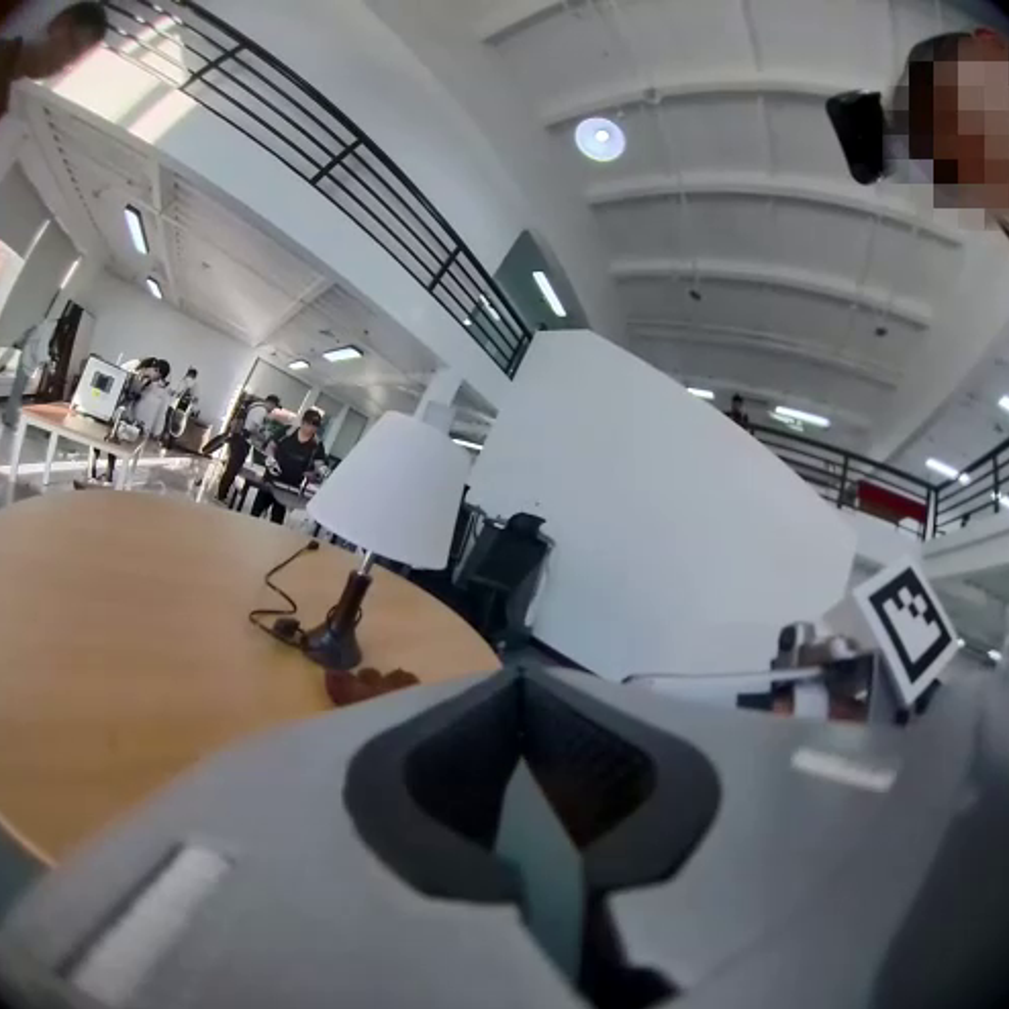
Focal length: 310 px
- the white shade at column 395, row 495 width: 16 cm
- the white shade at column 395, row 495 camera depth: 35 cm
